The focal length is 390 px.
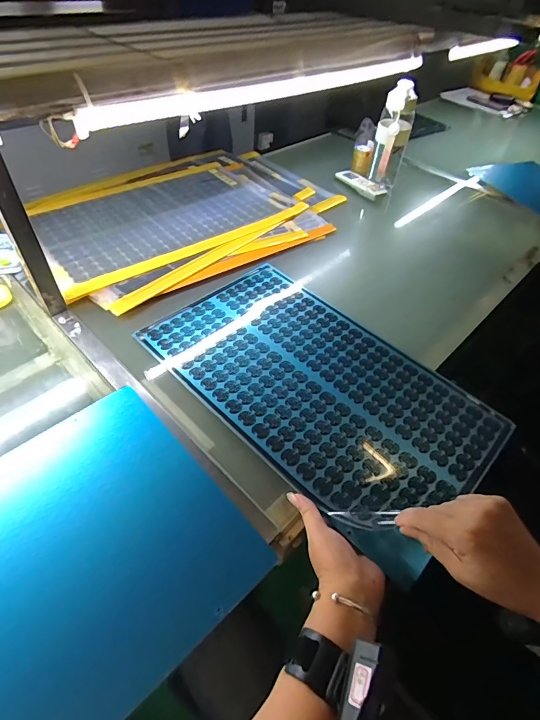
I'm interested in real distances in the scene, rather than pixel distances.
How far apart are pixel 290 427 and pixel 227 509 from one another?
135 millimetres

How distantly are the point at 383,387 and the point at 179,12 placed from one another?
62.04 inches

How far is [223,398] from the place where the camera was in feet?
1.802

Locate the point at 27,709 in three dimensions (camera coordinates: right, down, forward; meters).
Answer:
(-0.216, 0.310, 0.344)

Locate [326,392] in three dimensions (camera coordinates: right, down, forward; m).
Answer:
(0.083, 0.048, 0.570)

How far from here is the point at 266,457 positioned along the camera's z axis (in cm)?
49.0

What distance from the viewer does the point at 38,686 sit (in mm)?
355

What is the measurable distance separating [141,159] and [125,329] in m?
1.289

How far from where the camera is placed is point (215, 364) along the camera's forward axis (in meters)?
0.590

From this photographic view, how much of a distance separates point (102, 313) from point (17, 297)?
5.94 inches

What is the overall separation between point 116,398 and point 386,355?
41.8 centimetres

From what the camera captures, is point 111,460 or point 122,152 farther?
point 122,152

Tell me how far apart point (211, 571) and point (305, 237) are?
0.660m

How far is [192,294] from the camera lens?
70.0cm

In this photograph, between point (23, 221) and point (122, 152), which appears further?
point (122, 152)

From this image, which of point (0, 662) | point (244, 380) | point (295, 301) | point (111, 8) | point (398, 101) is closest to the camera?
point (0, 662)

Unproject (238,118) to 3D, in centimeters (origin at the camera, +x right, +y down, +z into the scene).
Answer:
(-15.4, -117.0, 187.5)

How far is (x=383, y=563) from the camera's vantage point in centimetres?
41.7

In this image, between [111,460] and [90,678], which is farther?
[111,460]

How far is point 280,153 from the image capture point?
1.446 m

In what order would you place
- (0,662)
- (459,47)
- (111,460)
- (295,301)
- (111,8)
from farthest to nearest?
(111,8)
(459,47)
(295,301)
(111,460)
(0,662)

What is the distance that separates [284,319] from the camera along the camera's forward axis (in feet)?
2.195

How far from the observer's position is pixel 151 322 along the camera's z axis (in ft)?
2.100
